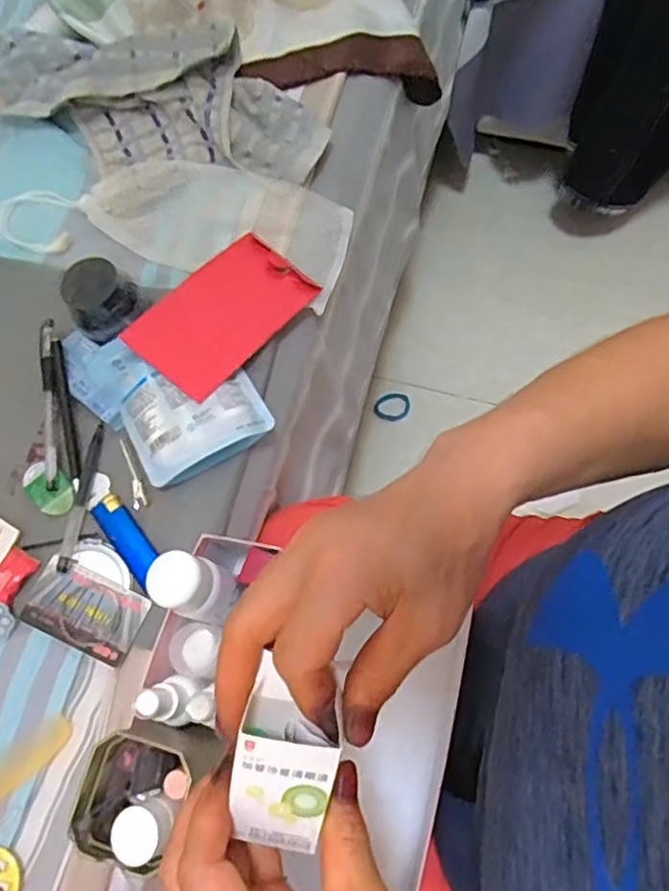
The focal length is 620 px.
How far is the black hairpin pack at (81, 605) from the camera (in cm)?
46.2
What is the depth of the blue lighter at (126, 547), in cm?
47.8
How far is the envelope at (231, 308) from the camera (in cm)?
52.0
